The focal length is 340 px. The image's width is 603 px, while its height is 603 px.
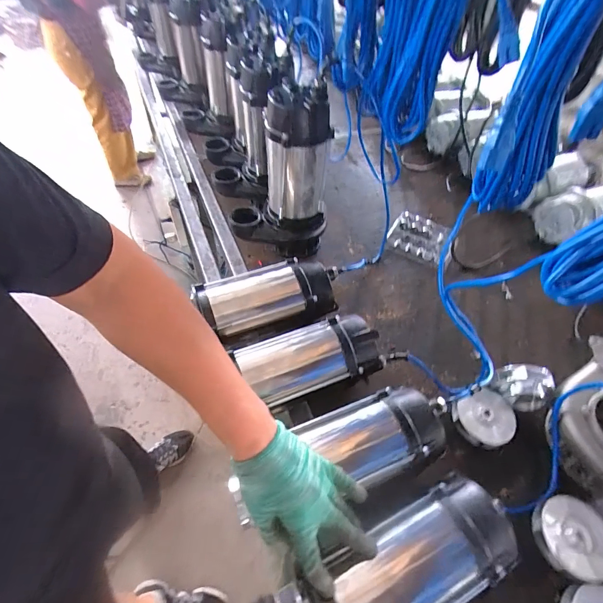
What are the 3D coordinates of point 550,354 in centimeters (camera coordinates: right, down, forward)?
(53.2, 11.4, 72.6)

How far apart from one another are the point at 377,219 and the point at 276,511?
0.82 m

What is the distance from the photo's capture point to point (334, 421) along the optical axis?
48.8cm

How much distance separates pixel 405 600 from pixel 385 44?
79.9 centimetres

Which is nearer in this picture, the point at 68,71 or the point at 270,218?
the point at 270,218

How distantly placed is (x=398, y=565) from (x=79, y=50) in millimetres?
2407

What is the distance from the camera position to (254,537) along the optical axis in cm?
113.5

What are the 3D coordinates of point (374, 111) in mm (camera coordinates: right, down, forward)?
(146, -379, 677)

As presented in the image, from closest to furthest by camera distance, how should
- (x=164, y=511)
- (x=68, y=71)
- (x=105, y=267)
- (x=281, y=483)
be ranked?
(x=105, y=267), (x=281, y=483), (x=164, y=511), (x=68, y=71)

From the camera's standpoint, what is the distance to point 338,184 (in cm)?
102.2

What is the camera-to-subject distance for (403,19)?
531 mm

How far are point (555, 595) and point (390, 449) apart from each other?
296mm

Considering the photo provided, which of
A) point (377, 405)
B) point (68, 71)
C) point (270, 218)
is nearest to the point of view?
point (377, 405)

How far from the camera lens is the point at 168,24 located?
1.20m

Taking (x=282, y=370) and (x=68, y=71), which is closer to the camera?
(x=282, y=370)

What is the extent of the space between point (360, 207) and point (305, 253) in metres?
0.29

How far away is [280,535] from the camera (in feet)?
1.20

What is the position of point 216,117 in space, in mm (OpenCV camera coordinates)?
(-264, -573, 1059)

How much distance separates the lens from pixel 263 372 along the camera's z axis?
0.54 m

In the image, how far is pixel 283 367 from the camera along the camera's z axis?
549mm

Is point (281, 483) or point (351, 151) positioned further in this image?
point (351, 151)

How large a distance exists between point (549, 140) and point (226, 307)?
517mm

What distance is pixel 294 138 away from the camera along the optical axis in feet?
2.06
